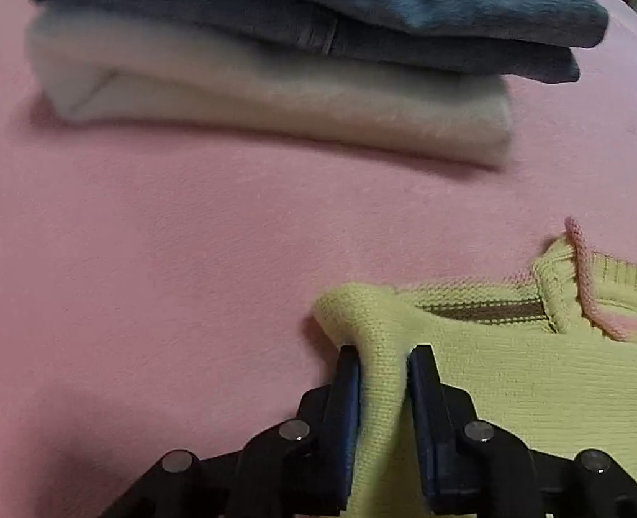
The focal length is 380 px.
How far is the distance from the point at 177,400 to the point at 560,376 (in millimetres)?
132

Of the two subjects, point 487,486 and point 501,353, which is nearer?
point 487,486

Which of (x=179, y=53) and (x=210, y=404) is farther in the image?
(x=179, y=53)

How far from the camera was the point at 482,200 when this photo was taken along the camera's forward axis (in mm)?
167

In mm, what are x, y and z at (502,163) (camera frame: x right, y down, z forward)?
(97, -52, 184)

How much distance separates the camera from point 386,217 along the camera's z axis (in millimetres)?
155

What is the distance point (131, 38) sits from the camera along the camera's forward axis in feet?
0.42

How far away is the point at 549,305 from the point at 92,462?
0.580 feet

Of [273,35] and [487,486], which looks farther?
[273,35]

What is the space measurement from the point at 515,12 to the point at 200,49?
0.12 metres

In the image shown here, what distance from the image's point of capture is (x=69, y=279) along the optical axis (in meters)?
0.12

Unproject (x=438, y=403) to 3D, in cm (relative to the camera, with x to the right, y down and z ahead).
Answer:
(2.8, 3.5, 8.4)

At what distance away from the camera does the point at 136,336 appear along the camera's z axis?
0.390 ft

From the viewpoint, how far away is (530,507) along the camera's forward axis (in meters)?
0.05

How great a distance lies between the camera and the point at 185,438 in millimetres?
105

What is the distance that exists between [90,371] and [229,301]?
5.6 centimetres

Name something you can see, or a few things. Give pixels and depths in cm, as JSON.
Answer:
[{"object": "yellow sweater", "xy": [555, 400], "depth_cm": 11.0}, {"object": "pink bedspread", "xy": [133, 276], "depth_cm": 12.9}, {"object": "ribbed collar", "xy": [629, 288], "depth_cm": 14.3}]

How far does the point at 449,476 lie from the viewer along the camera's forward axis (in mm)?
63
